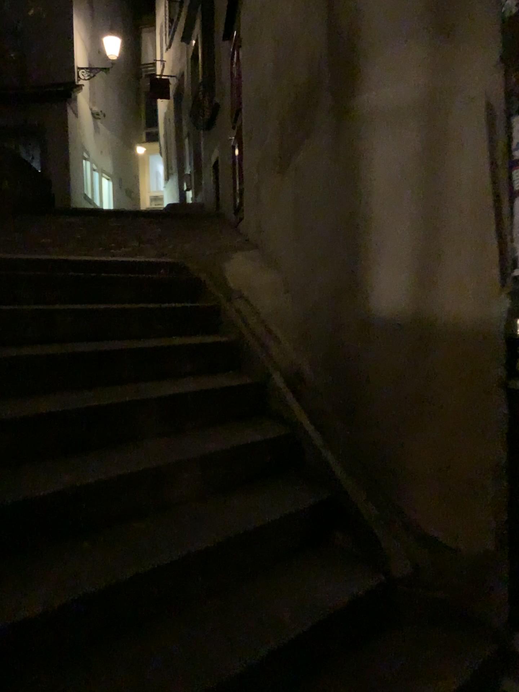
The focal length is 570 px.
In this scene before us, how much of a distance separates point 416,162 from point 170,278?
196cm

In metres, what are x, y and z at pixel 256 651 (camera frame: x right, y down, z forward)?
(0.00, 0.85, 1.57)

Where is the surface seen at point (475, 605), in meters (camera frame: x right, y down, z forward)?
(0.75, 0.93, 1.99)

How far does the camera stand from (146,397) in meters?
2.53

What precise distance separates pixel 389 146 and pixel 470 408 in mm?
1021

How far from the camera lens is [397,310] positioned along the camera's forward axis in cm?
216

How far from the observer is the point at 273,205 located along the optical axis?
4.00 metres

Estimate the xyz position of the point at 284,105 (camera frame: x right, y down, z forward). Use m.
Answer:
(0.16, -1.43, 3.53)

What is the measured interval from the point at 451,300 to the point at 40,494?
154cm

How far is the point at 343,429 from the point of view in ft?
8.15

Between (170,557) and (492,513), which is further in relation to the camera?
(492,513)

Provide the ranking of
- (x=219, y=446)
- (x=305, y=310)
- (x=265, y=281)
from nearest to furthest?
(x=219, y=446), (x=305, y=310), (x=265, y=281)

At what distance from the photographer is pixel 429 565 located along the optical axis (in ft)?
6.77

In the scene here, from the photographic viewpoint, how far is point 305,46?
284cm

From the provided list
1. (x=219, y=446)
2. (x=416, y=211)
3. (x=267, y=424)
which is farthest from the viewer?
(x=267, y=424)

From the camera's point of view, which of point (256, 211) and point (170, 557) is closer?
point (170, 557)

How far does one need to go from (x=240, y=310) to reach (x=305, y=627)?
1.97m

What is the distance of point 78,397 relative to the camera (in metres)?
2.33

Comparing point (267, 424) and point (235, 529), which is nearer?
point (235, 529)

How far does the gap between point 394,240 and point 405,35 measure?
30.2 inches

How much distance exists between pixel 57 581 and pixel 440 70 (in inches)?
83.8

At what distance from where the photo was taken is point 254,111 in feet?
14.6

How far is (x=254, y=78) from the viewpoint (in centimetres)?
439
